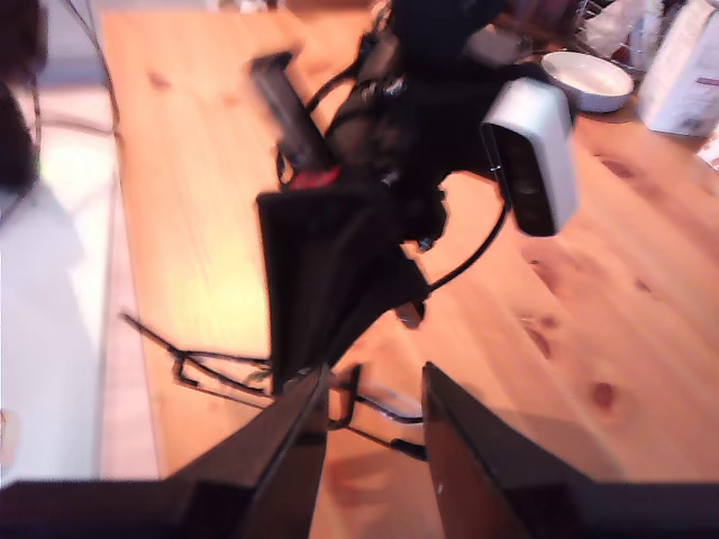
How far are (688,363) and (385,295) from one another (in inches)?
12.12

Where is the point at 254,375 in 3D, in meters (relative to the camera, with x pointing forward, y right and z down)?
(0.347, -0.077, 0.070)

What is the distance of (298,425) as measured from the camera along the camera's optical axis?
9.7cm

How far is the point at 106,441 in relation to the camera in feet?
0.98

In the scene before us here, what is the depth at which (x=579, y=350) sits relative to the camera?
39.9 cm

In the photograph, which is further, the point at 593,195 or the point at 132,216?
the point at 593,195

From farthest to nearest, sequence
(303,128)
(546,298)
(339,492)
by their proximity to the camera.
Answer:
(546,298), (339,492), (303,128)

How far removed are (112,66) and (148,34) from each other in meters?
0.10

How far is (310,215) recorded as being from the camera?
8.28 inches

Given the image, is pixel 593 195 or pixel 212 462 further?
pixel 593 195

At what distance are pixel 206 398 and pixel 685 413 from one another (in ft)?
1.11

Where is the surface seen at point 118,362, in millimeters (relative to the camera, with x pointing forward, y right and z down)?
(339, -165, 59)

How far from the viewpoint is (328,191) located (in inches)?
7.84

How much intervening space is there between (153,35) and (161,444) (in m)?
0.58

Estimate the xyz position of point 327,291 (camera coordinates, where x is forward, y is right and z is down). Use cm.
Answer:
(20.1, -1.6, 0.7)

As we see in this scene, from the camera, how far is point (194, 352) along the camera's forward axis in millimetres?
353

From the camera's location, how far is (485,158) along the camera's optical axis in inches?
9.01

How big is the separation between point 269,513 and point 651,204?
23.11 inches

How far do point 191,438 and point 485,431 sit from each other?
263mm

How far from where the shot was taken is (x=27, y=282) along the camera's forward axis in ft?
1.16

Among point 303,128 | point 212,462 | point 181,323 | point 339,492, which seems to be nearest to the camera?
point 212,462

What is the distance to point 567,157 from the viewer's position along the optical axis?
0.21 metres

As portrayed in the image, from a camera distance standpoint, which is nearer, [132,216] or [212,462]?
[212,462]
